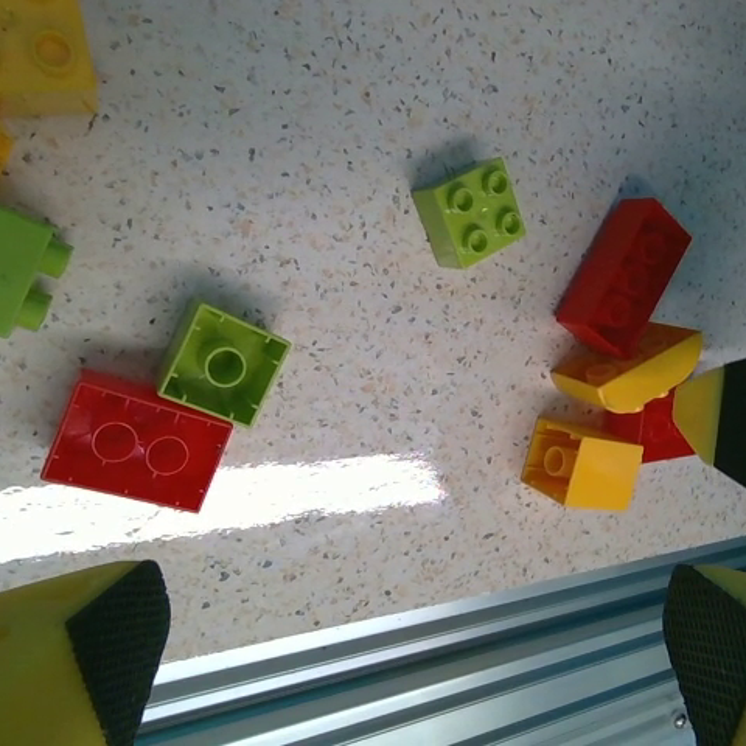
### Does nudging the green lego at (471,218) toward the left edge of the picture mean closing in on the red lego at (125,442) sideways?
Yes.

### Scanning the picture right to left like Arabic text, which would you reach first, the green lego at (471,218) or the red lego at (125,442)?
The green lego.

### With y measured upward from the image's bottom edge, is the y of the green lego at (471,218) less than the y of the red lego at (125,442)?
No.

